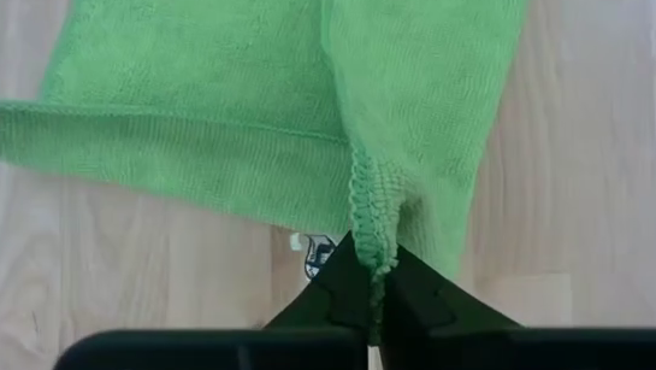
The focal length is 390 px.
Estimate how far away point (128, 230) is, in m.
0.17
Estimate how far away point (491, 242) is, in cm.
18.2
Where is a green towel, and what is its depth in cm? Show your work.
Position in the image: (273, 90)
Endpoints: (69, 17), (487, 130)
Size in the image = sqrt((487 - 69)^2 + (130 - 17)^2) = 433 px
Physical size ≈ 19.3 cm
Distance from the camera = focal length * physical size / size in the image = 390 * 19.3 / 433 = 17.4 cm
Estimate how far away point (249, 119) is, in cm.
17.0
